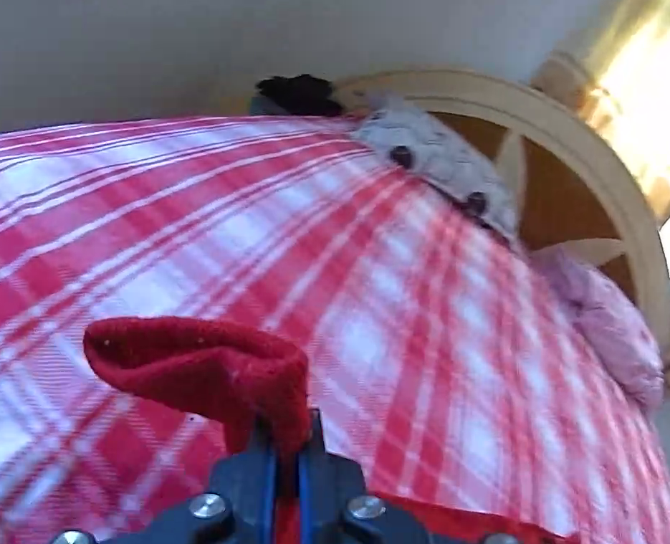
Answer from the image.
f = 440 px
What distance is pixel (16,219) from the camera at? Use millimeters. Roughly 263 mm from the viewpoint.
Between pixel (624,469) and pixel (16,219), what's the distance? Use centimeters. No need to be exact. My estimate is 103 cm.
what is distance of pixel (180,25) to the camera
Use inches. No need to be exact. Estimated at 52 in.
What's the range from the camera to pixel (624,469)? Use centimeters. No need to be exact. 69 cm, roughly.
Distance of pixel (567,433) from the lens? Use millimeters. About 613 mm.
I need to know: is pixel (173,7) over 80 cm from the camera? Yes
